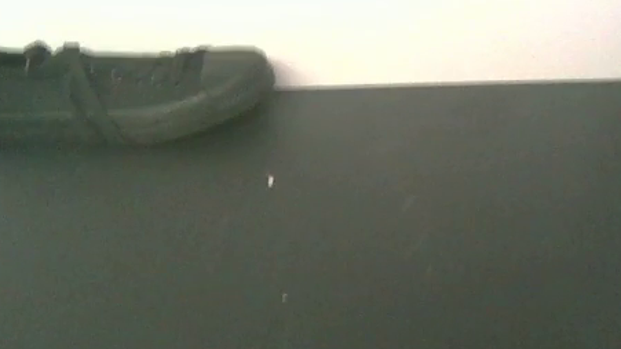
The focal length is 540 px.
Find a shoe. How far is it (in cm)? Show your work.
Location: (32, 94)
Edge pixels: (102, 142), (104, 56)
Apparent size = sqrt((104 - 102)^2 + (142 - 56)^2) = 86 px
Actual size: about 6.4 cm
Distance from the camera = focal length * actual size / apparent size = 540 * 6.4 / 86 = 40.2 cm
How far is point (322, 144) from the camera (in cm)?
41.4
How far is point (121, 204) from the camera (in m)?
0.359
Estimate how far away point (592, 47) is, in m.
0.470
